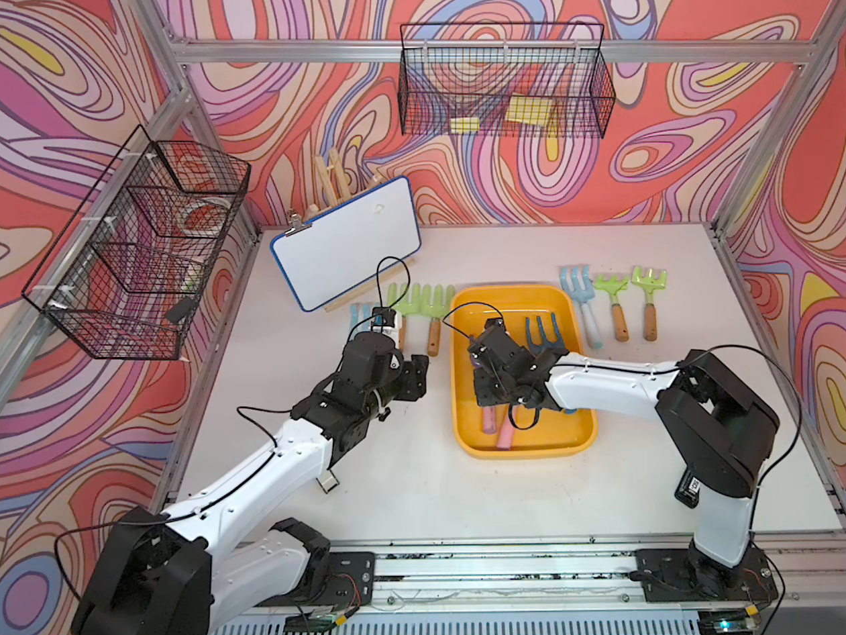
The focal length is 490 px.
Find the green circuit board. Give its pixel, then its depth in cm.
(316, 624), 71.8 cm
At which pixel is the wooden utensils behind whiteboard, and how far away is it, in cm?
(329, 183), 90.7 cm
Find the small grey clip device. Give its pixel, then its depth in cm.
(327, 480), 82.3 cm
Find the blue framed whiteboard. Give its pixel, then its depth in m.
(335, 254), 0.665 m
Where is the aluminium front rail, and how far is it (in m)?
(574, 601), 0.739 m
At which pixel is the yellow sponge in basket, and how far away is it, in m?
(535, 111), 0.914 m
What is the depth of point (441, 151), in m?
1.113
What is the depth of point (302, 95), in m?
1.000
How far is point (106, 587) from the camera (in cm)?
41.4
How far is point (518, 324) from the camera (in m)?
1.043
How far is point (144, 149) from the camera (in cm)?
81.0
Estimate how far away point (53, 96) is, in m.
0.667
